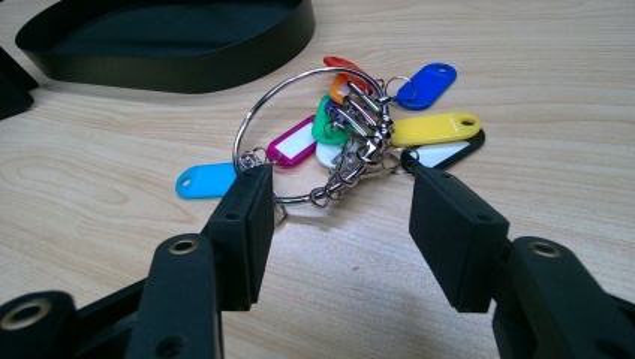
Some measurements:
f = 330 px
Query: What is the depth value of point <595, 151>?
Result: 15.0 cm
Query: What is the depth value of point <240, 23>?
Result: 29.8 cm
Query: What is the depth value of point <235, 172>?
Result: 17.5 cm
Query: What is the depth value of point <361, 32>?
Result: 25.4 cm
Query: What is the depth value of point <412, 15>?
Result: 25.8 cm
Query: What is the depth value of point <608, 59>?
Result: 18.8 cm
